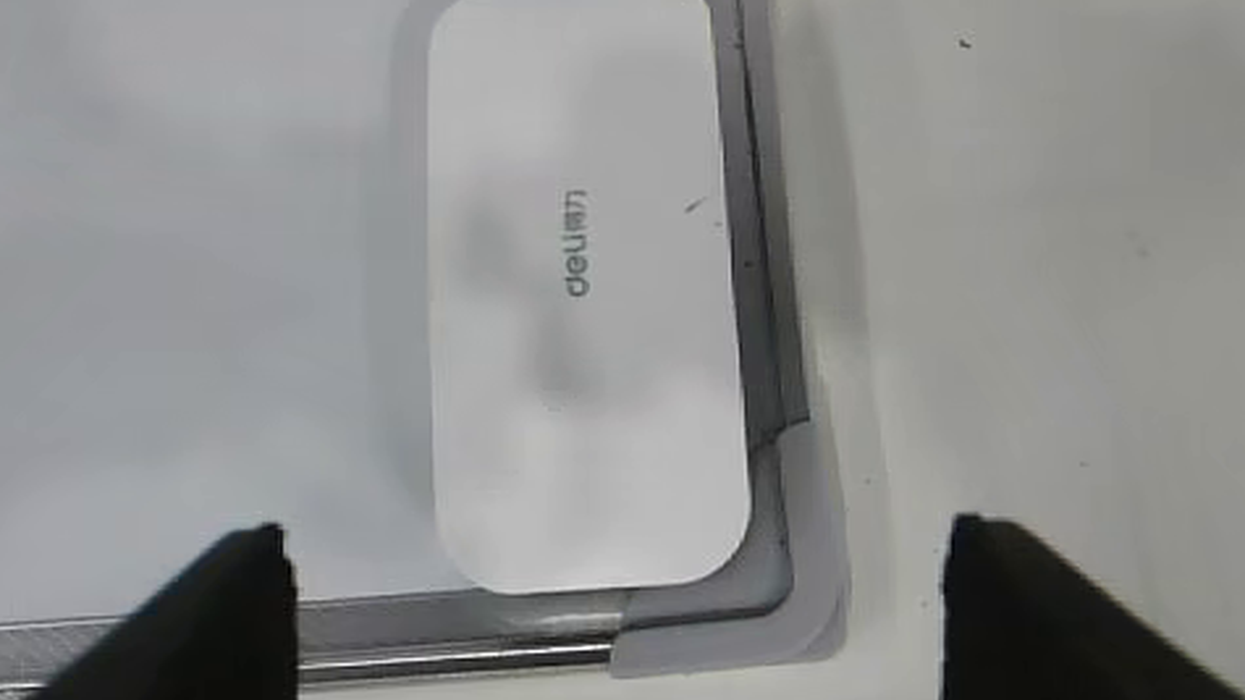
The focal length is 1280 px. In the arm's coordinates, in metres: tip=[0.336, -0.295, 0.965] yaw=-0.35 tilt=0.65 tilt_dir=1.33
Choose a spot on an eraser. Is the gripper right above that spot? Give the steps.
Eraser: at (585, 281)
Going straight down, the gripper lands at: (657, 617)
Error right in the image ≈ -0.013 m
Error up in the image ≈ 0.064 m
Image right, in the arm's axes = (cos(yaw), sin(yaw)) = (cos(-0.35), sin(-0.35)) = (0.939, -0.343)
Image up, in the arm's axes = (-sin(yaw), cos(yaw)) = (0.343, 0.939)
Move = error right × image right + error up × image up = -0.013 × (0.939, -0.343) + 0.064 × (0.343, 0.939) = (0.010, 0.065) m
New position = tip + move = (0.336, -0.295) + (0.010, 0.065) = (0.346, -0.230) m
Length of the move = √(0.010² + 0.065²) = 0.066 m
Lined up (within 0.02 m)? 0.066 ≥ 0.02, so no
